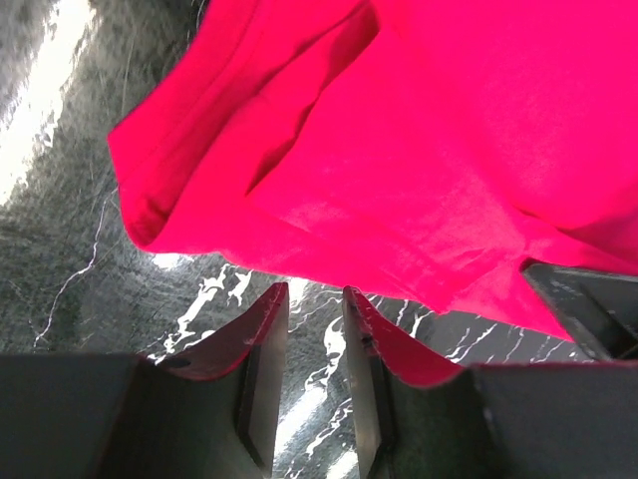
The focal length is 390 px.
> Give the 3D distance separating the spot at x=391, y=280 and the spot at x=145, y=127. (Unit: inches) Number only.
6.4
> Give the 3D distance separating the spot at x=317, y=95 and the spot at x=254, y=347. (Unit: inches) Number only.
4.7
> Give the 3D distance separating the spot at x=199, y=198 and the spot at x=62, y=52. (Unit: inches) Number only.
2.8
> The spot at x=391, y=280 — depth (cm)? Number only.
24.5
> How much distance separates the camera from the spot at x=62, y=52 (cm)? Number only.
14.2
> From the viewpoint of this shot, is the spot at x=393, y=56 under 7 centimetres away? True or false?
False
